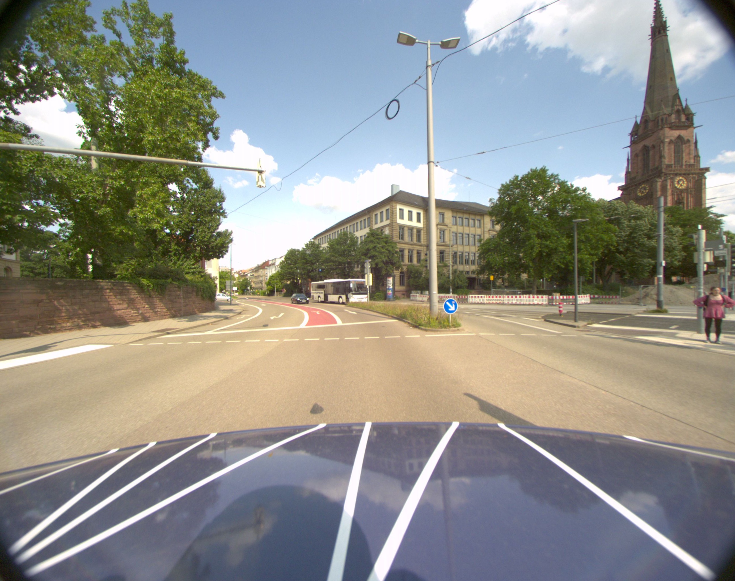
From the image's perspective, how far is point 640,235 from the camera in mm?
36635

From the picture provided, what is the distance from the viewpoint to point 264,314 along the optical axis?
2247cm

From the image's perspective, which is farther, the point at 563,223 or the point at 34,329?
the point at 563,223

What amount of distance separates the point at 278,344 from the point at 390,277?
35.1m

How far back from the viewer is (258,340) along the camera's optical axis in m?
9.85

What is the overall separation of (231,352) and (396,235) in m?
46.2

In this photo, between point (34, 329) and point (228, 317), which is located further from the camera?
point (228, 317)

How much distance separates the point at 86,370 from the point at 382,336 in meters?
8.59

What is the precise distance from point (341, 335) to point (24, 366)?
354 inches

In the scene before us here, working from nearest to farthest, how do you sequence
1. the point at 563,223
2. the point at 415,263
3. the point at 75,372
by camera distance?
1. the point at 75,372
2. the point at 563,223
3. the point at 415,263

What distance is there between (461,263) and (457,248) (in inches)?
141

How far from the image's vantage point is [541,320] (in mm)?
14732

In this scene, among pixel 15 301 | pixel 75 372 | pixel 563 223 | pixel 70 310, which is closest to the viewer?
pixel 75 372

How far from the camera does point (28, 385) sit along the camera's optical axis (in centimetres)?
551

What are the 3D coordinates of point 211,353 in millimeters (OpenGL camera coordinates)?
(-4900, -1856, -8011)

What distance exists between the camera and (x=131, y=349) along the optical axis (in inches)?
357

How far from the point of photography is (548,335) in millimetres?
10063

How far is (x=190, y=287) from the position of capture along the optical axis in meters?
19.7

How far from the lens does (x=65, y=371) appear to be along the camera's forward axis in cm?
645

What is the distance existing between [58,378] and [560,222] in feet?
170

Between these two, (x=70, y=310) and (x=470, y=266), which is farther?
(x=470, y=266)

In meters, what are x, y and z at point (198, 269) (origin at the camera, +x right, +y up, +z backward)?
(-19.20, 2.71, -29.07)

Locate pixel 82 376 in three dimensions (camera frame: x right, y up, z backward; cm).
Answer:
(-664, -193, -599)
